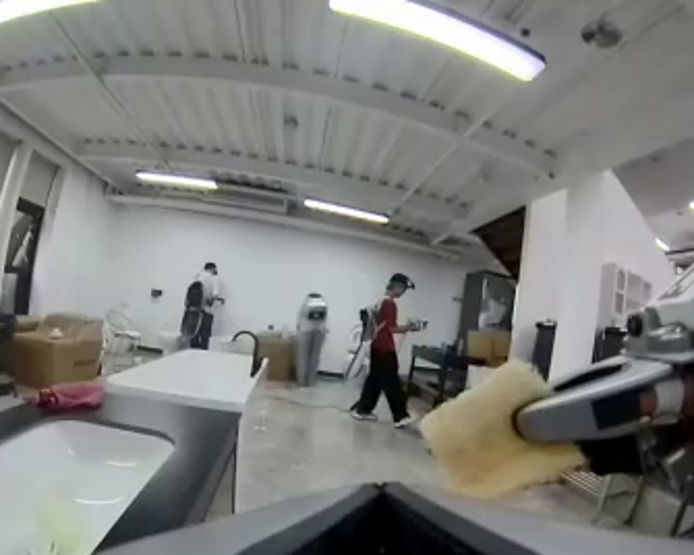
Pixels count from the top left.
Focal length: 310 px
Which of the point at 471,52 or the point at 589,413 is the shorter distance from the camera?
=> the point at 589,413
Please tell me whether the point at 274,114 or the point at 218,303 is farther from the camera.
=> the point at 218,303
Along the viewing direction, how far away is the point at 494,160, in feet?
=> 10.1 ft
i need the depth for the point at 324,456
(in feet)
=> 7.0 ft
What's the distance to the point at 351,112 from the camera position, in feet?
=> 9.6 ft
